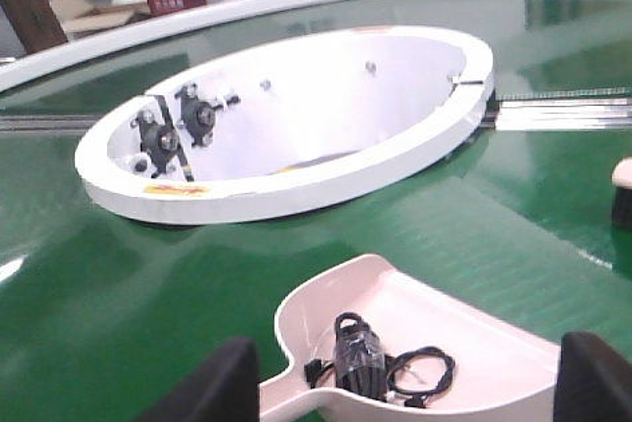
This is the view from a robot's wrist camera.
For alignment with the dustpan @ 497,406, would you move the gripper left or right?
right
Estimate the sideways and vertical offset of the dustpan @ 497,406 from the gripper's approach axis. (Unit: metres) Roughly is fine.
0.05 right / 0.17 down
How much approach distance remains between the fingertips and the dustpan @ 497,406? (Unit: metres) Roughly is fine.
0.21
